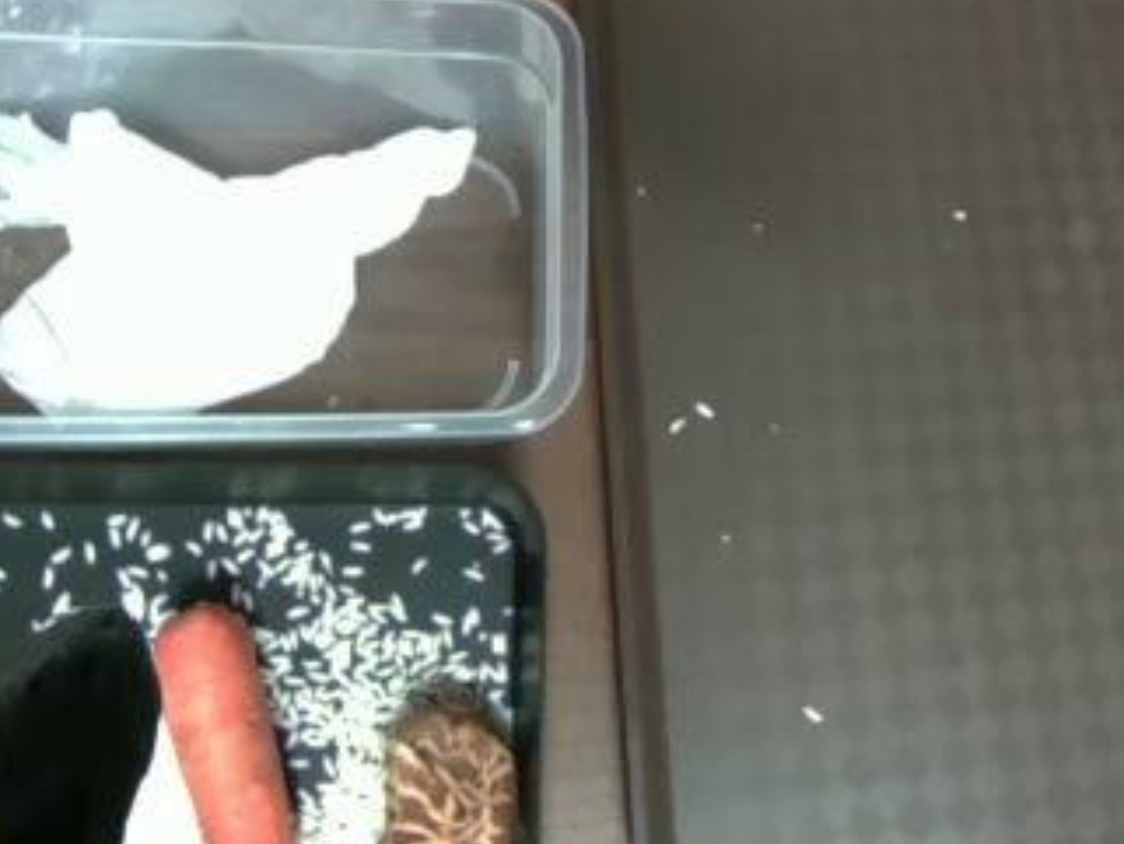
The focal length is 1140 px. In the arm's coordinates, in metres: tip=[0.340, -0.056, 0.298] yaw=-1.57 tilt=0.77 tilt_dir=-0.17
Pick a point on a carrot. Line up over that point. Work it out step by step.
Carrot: at (204, 653)
Where the gripper would land: (549, 638)
Offset right in the image ≈ -0.103 m
Offset up in the image ≈ -0.005 m
Image right, in the arm's axes = (cos(yaw), sin(yaw)) = (cos(-1.57), sin(-1.57)) = (0.001, -1.000)
Image up, in the arm's axes = (-sin(yaw), cos(yaw)) = (1.000, 0.001)
Move = offset right × image right + offset up × image up = -0.103 × (0.001, -1.000) + (-0.005) × (1.000, 0.001) = (-0.005, 0.103) m
New position = tip + move = (0.340, -0.056) + (-0.005, 0.103) = (0.335, 0.047) m
Distance to move = √((-0.005)² + 0.103²) = 0.103 m
Lined up already (within 0.02 m)? 0.103 ≥ 0.02, so no
